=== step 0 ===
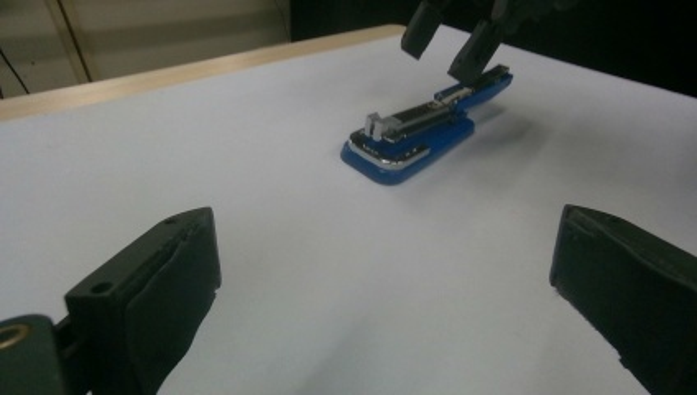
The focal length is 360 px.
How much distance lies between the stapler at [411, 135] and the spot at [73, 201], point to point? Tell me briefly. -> roughly 0.233 m
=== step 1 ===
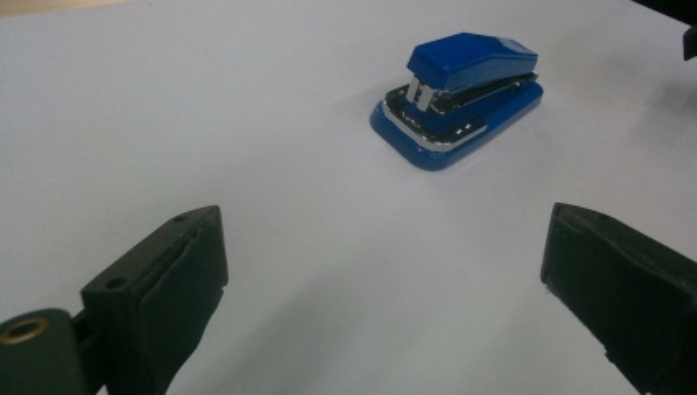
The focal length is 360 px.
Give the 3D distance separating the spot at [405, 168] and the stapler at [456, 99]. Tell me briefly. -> Around 0.050 m, point to point.
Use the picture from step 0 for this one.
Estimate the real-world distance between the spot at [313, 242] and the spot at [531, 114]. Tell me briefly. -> Approximately 0.303 m.
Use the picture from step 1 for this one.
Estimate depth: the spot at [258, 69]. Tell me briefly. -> Somewhere near 0.233 m.
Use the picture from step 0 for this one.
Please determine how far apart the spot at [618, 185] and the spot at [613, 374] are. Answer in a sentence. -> The distance is about 0.187 m.
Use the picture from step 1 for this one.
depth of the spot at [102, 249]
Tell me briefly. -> Depth: 0.142 m.
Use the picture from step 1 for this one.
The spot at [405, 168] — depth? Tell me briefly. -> Depth: 0.198 m.
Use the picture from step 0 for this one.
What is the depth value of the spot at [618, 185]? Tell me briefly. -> Looks like 0.292 m.
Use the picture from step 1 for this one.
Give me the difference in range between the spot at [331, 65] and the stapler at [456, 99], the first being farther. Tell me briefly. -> Roughly 0.047 m.
